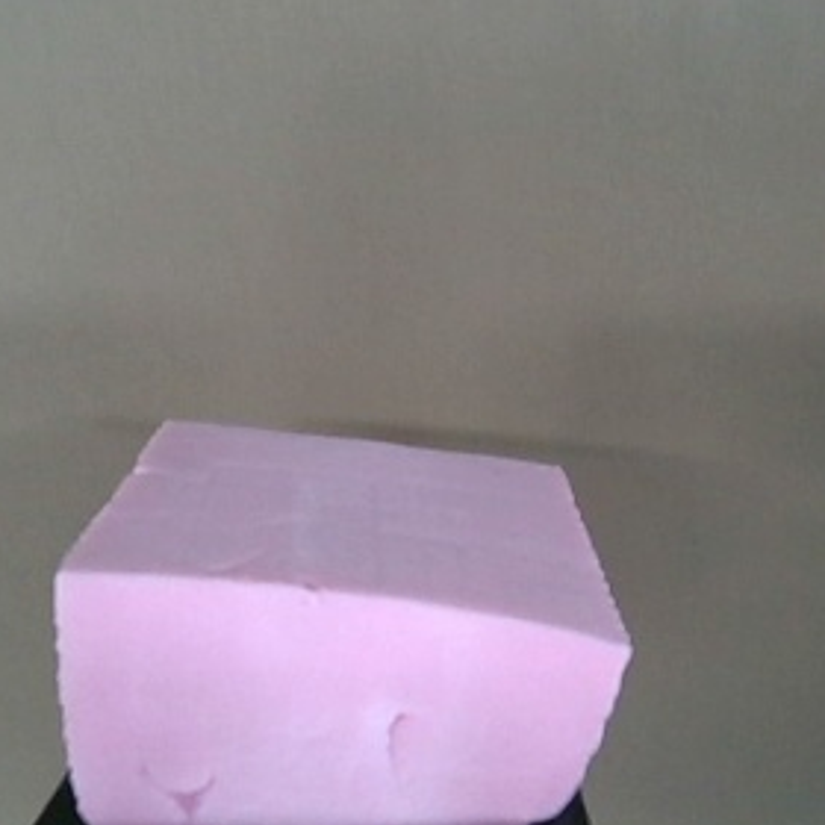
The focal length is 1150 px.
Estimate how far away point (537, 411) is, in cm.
21.9
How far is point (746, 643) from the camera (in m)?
0.23
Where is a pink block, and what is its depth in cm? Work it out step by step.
Position in the image: (343, 652)
Edges: (66, 722), (583, 764)
Size in pixels = sqrt((583 - 66)**2 + (764 - 722)**2) = 519 px
True size ~ 5.6 cm
Depth = focal length * true size / size in pixels = 1150 * 5.6 / 519 = 12.4 cm
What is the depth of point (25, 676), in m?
0.23
